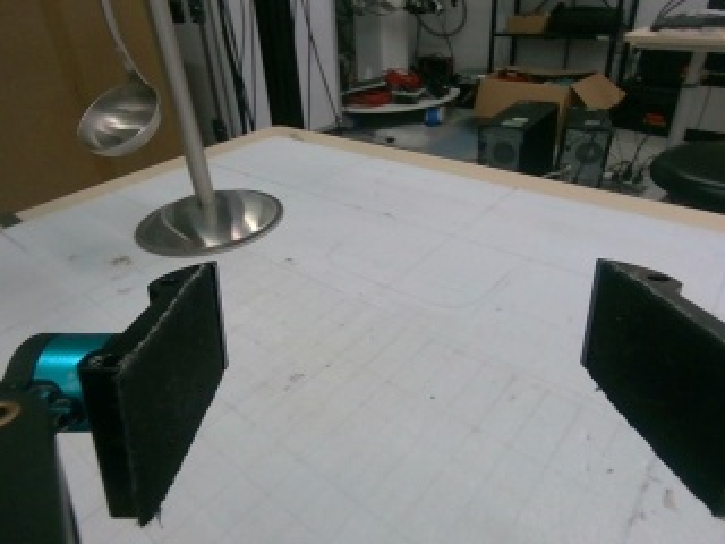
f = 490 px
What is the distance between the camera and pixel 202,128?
About 8.1 ft
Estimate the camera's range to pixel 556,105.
About 6.2 ft
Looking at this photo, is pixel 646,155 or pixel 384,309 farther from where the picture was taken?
Pixel 646,155
